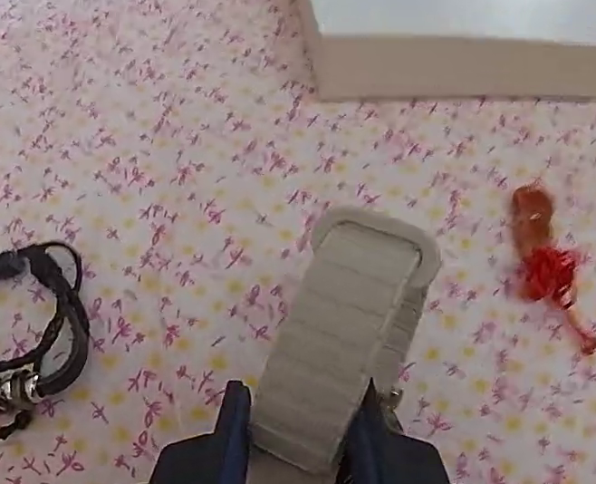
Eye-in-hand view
Prompt: Which is nearer to the camera, would you say: the floral pink tabletop at (135, 153) or point (129, 248)?
Response: point (129, 248)

Prompt: depth of point (313, 189)
Measure in centimetres.
Response: 20.7

Prompt: From the camera's viewpoint, is point (507, 150) closer in than point (532, 265)? Yes or no?
Response: No

Prompt: Determine the distance from the floral pink tabletop at (135, 153) to point (532, 265). Measure in centimetres.
Response: 15.6

Prompt: How far away does point (483, 339) sit from the point where this was shot, in centimetres?
Response: 17.1

Prompt: What is the true 3D distance from point (129, 248) to point (481, 401), in centimetres?
Response: 12.7

Prompt: Point (139, 235) or point (481, 401), farther from camera?
Response: point (139, 235)

